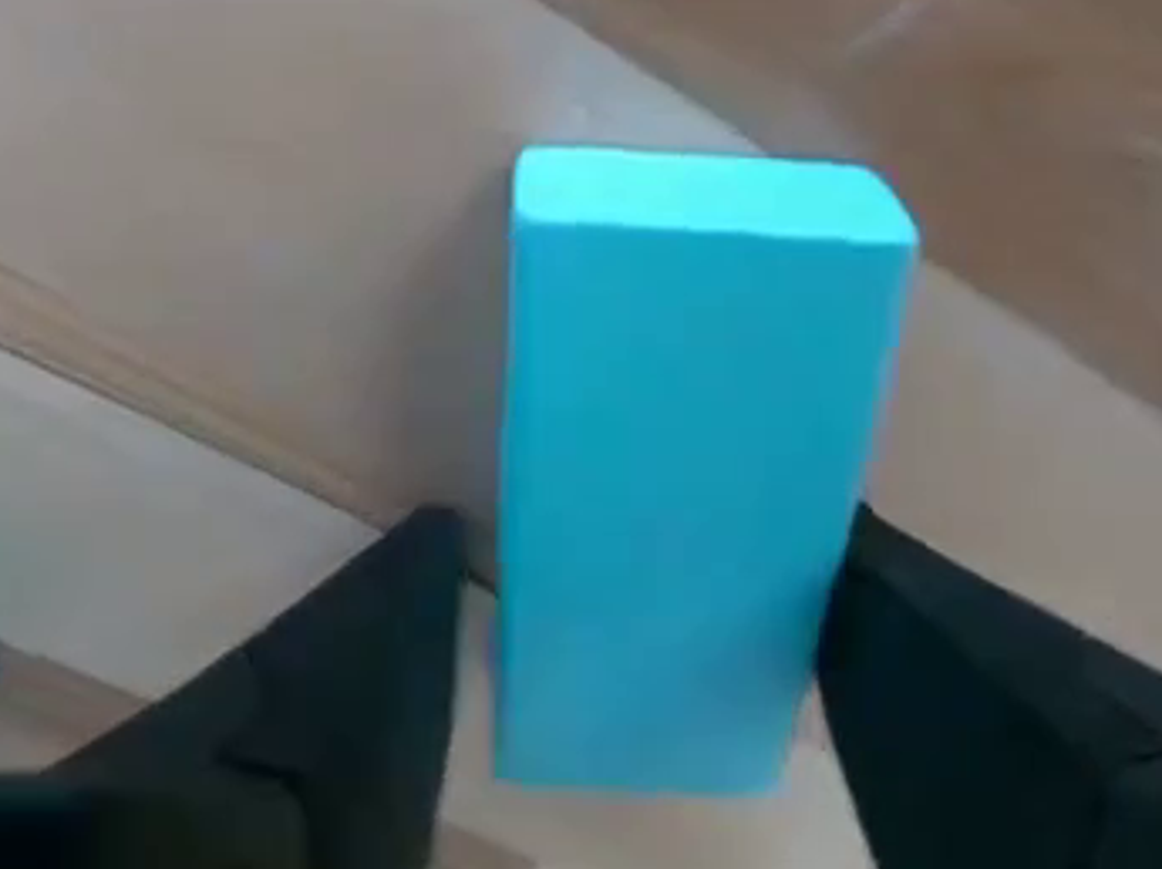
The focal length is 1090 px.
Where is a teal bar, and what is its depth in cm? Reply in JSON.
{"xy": [688, 442], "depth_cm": 8.6}
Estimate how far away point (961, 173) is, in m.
0.09
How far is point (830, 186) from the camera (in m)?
0.08
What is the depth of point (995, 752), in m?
0.07
